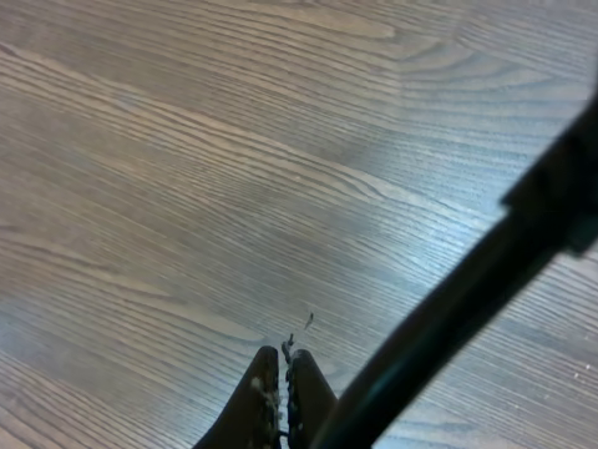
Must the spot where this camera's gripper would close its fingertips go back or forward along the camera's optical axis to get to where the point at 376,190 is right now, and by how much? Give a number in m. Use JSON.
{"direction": "forward", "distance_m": 0.245}

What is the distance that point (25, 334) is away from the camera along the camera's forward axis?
0.387 metres

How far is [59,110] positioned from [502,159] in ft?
1.320

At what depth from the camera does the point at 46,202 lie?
1.260 feet

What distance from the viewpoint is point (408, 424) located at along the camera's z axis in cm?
33.6

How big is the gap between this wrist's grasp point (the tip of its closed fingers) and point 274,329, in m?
0.263

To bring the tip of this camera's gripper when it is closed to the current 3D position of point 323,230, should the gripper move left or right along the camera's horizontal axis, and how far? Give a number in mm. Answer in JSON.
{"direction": "right", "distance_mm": 24}

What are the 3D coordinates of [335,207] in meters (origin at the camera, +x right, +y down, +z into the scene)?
(0.031, -0.014, 0.345)

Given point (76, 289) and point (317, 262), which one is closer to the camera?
point (317, 262)

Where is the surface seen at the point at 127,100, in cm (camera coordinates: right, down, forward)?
(-16.0, -11.6, 37.2)

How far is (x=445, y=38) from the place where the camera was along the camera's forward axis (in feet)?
1.092

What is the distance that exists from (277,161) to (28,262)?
0.265m

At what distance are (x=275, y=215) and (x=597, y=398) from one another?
291 millimetres

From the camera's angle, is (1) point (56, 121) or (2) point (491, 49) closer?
(2) point (491, 49)

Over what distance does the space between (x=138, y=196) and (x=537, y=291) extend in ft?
1.144

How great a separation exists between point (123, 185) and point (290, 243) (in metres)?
0.166

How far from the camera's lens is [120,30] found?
1.226ft

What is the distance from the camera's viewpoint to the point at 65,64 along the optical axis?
382mm

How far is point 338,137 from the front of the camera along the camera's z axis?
34.5cm

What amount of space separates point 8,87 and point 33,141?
0.062m

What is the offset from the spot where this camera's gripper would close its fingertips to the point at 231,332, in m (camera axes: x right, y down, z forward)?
(-0.057, 0.062, 0.262)

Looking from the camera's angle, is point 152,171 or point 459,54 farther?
point 152,171

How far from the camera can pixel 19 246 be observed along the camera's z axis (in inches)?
15.29

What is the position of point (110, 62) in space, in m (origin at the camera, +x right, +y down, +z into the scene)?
(-0.178, -0.152, 0.375)

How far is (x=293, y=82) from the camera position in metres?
0.350
